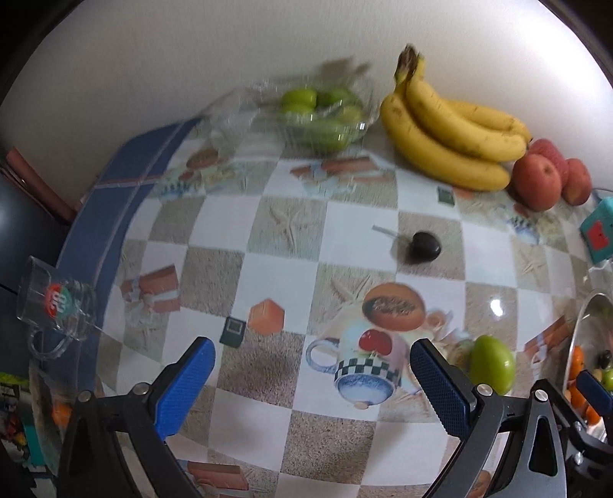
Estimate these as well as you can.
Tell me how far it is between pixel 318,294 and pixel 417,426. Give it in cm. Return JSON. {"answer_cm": 13.6}
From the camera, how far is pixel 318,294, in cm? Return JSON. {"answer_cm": 18.6}
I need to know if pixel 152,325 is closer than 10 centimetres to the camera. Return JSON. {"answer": false}
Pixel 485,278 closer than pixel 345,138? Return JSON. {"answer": true}
